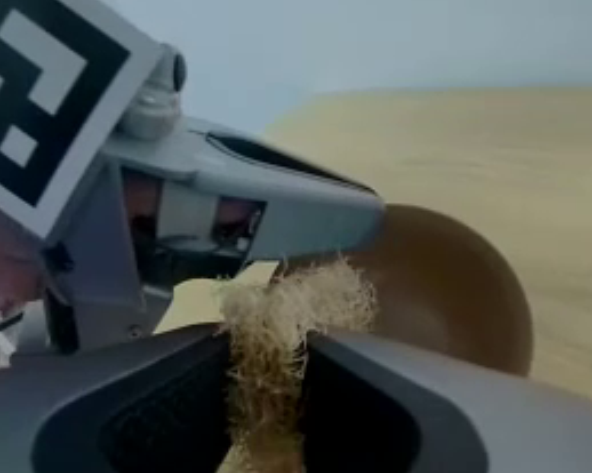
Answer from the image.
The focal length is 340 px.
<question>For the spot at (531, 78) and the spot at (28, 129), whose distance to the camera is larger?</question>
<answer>The spot at (531, 78).</answer>
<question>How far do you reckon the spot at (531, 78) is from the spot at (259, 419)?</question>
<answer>Approx. 545 millimetres.</answer>
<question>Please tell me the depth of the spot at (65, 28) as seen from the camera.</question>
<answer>Approx. 62 millimetres.</answer>
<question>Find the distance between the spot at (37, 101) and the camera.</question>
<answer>Approx. 68 millimetres.</answer>
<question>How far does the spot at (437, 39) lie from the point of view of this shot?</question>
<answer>Approx. 464 millimetres.</answer>
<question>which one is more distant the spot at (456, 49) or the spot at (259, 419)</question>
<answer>The spot at (456, 49).</answer>
